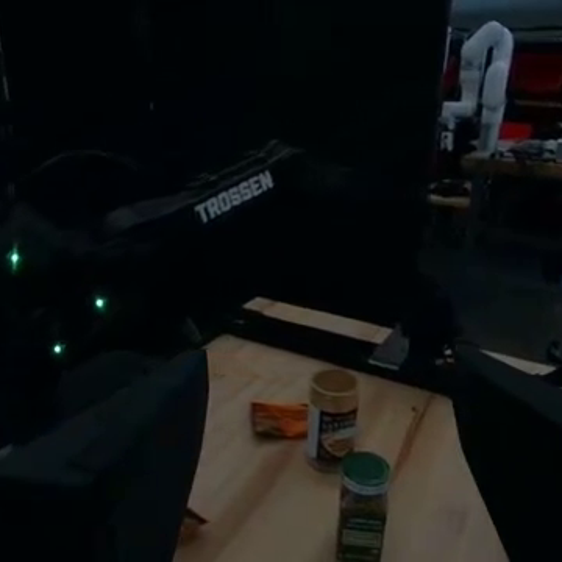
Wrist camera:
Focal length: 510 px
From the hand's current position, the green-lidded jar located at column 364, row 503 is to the right.
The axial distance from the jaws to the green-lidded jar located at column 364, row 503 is 26.1 cm.
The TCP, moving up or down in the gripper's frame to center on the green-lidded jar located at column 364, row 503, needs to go 28.2 cm down.
